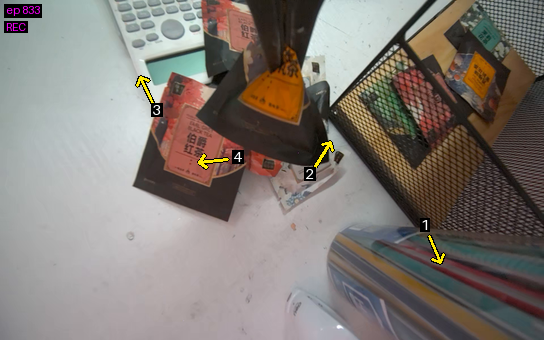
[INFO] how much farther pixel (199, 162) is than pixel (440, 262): 5.2 cm.
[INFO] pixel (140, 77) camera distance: 15.4 cm.
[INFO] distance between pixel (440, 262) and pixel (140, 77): 22.7 cm.
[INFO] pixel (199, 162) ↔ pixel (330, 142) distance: 12.3 cm.
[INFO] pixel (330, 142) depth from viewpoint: 19.2 cm.
